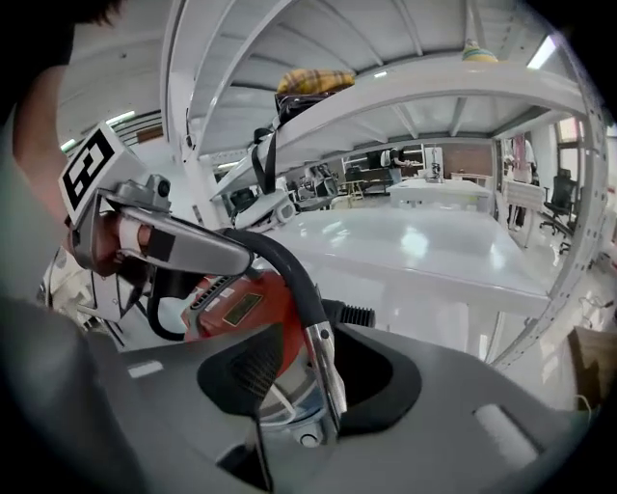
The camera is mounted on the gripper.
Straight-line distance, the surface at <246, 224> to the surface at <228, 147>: 947 mm.
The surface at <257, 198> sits 944 mm from the camera.
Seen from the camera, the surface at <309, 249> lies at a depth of 509 mm.
